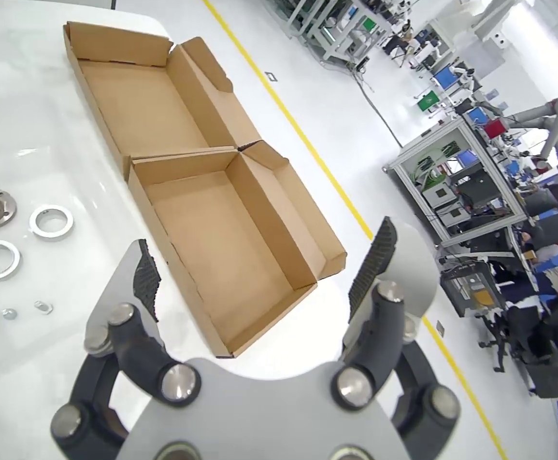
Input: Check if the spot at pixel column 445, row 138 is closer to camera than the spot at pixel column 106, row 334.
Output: no
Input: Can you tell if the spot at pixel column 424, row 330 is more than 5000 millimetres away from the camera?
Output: no
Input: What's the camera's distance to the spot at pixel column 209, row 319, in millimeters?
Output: 314 millimetres
